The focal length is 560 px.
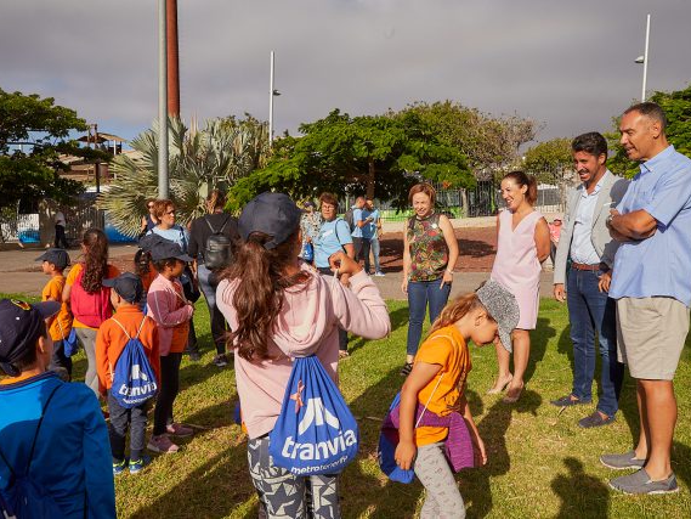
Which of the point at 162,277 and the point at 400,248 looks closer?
the point at 162,277

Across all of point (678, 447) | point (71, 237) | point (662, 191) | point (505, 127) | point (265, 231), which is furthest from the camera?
point (505, 127)

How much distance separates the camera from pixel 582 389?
5021 millimetres

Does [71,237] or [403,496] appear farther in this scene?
[71,237]

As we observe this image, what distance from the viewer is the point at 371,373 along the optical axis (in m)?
6.09

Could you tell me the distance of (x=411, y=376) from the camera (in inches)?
102

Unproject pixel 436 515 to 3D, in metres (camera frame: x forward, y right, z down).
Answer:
(2.62, 0.43, 1.20)

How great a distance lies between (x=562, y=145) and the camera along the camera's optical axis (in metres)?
49.3

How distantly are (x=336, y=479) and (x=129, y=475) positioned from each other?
2.26 m

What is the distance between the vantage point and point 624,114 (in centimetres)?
355

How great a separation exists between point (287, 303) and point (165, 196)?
8687 mm

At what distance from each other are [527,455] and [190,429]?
265 cm

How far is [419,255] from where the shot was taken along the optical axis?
5706mm

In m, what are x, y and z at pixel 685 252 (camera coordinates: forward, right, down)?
(3.36, 2.04, -0.04)

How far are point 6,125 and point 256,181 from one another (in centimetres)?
1653

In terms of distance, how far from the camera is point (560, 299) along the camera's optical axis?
4912 mm

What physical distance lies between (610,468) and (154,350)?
10.8 ft

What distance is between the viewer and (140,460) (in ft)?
13.0

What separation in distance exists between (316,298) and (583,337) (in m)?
3.51

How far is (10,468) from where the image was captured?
1.89 metres

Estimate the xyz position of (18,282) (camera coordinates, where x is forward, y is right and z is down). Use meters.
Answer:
(13.77, -8.00, 0.56)

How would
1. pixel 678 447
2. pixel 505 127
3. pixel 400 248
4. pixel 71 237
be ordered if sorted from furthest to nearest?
1. pixel 505 127
2. pixel 71 237
3. pixel 400 248
4. pixel 678 447
